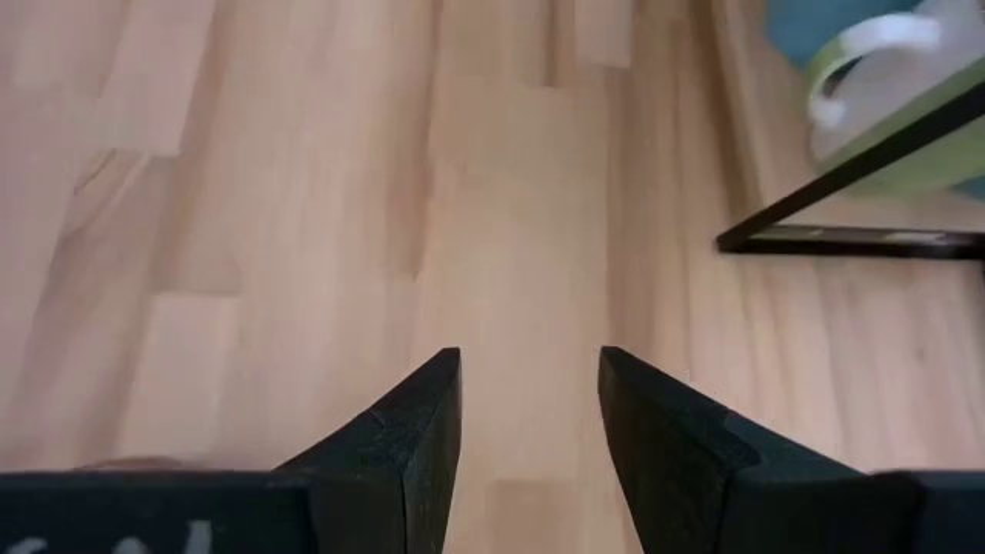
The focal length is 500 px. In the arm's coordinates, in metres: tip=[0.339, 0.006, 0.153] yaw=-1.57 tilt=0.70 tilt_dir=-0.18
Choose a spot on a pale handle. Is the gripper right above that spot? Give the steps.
Pale handle: at (898, 31)
Going straight down, the gripper lands at: (460, 415)
Error right in the image ≈ 0.169 m
Error up in the image ≈ 0.152 m
Image right, in the arm's axes = (cos(yaw), sin(yaw)) = (cos(-1.57), sin(-1.57)) = (0.001, -1.000)
Image up, in the arm's axes = (-sin(yaw), cos(yaw)) = (1.000, 0.001)
Move = error right × image right + error up × image up = 0.169 × (0.001, -1.000) + 0.152 × (1.000, 0.001) = (0.152, -0.169) m
New position = tip + move = (0.339, 0.006) + (0.152, -0.169) = (0.491, -0.163) m
Distance to move = √(0.152² + (-0.169)²) = 0.227 m
Lined up (within 0.02 m)? 0.227 ≥ 0.02, so no
